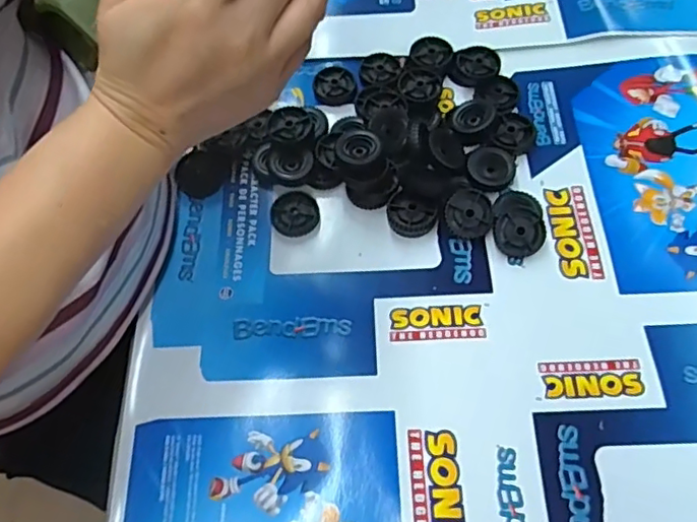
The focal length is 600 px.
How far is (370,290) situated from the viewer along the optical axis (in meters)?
0.525

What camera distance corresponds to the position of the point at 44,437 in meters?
0.490

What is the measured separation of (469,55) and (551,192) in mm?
168

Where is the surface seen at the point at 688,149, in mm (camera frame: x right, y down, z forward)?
(320, -105, 568)

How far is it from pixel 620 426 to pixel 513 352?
94mm

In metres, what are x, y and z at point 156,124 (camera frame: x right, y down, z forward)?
(-0.096, -0.069, 0.304)

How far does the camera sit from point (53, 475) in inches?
19.44

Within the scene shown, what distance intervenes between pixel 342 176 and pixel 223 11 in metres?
0.299

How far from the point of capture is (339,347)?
1.656ft

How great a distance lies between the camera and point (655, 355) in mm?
485

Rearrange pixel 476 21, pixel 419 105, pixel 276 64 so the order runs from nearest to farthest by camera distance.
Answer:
pixel 276 64 < pixel 419 105 < pixel 476 21

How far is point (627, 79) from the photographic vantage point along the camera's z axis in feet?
1.994

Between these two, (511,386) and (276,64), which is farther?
(511,386)

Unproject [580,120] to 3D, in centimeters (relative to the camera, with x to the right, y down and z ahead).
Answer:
(22.9, -13.9, 59.7)

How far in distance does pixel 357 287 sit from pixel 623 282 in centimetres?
22.7

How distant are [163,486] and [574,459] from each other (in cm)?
31.1

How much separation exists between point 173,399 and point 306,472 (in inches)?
4.85

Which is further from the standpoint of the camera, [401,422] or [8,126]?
[401,422]

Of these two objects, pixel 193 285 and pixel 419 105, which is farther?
pixel 419 105

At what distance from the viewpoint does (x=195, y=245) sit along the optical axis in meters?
0.559

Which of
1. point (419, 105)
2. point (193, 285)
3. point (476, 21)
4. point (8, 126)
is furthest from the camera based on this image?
point (476, 21)

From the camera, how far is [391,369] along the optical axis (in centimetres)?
49.4

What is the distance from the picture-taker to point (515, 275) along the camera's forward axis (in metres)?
0.526
